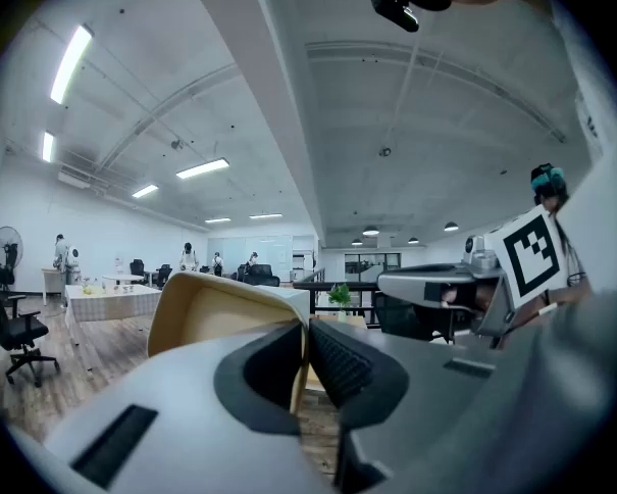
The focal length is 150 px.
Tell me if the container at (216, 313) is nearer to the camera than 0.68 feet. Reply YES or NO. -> YES
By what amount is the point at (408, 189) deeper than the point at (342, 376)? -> approximately 12.5 feet
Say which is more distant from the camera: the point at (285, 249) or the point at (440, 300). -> the point at (285, 249)
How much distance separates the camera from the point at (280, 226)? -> approximately 20.4 feet
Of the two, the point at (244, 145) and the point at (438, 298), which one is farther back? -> the point at (244, 145)
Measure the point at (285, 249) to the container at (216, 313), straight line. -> approximately 19.3 feet
